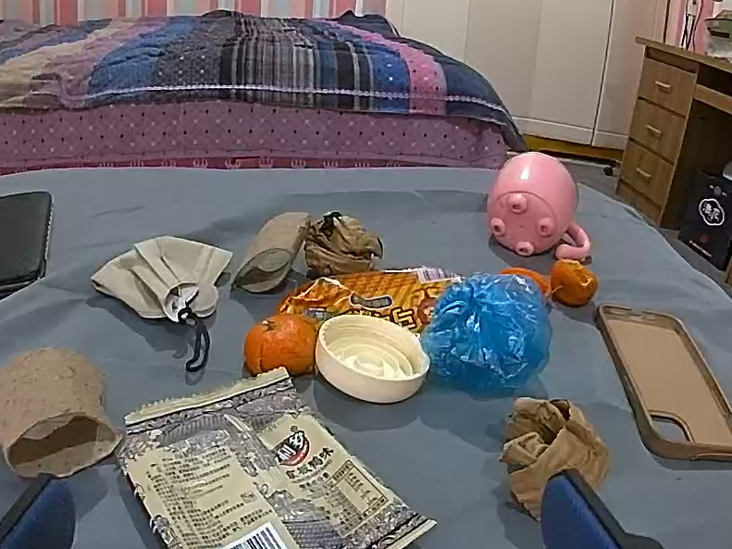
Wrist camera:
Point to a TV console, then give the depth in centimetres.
no TV console in view

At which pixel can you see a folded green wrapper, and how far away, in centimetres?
not in frame

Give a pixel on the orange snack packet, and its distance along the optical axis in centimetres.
column 361, row 298, 36.5 cm

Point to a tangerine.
column 282, row 344

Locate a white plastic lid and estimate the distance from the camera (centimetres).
column 370, row 358, 31.0 cm

